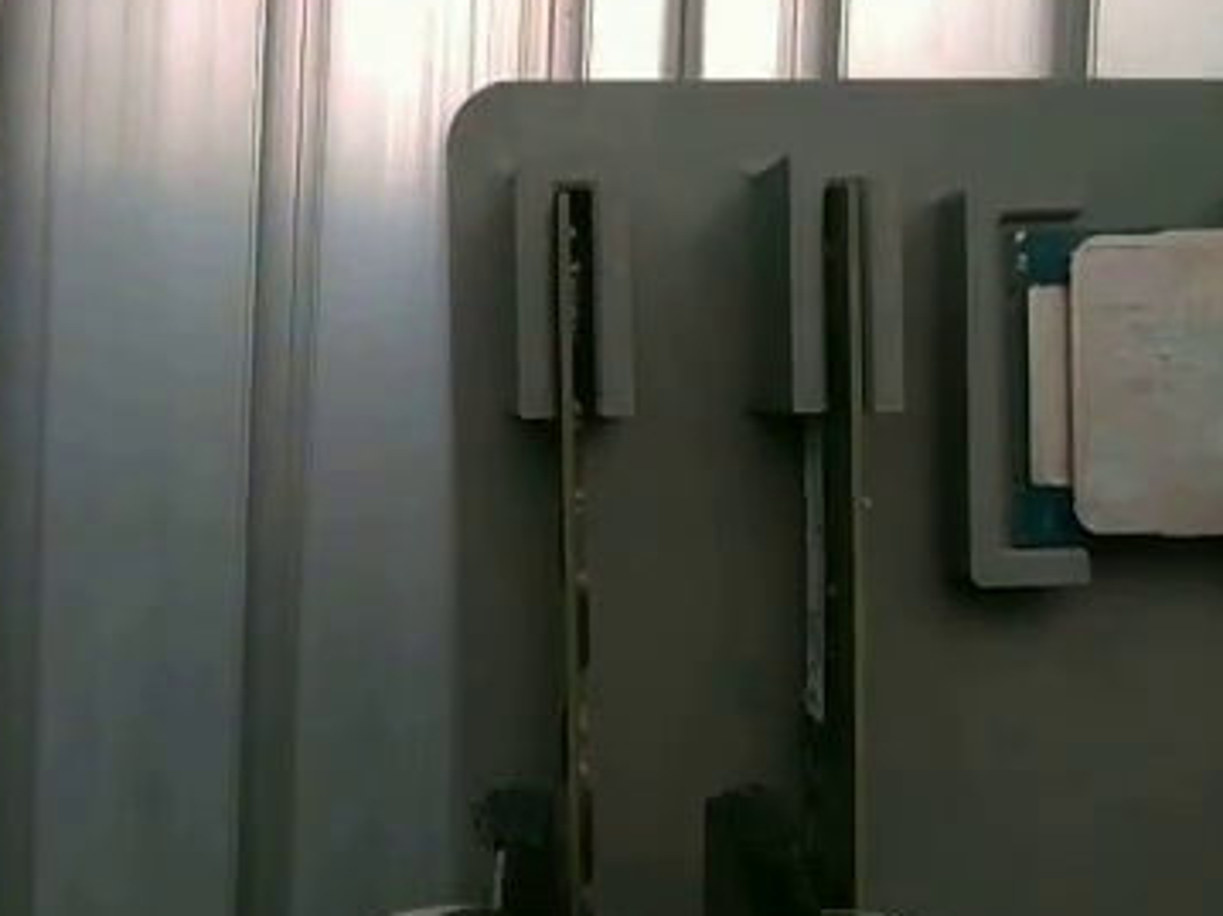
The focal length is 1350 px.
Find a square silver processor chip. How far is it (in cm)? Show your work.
Position in the image: (1211, 355)
Endpoints: (1212, 233), (1212, 532)
Span in the image = 532 - 233 = 299 px
Actual span ≈ 4.3 cm
Depth = focal length * actual span / span in the image = 1350 * 4.3 / 299 = 19.4 cm
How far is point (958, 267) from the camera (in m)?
0.192
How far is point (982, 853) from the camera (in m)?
0.201
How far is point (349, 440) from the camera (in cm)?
20.3
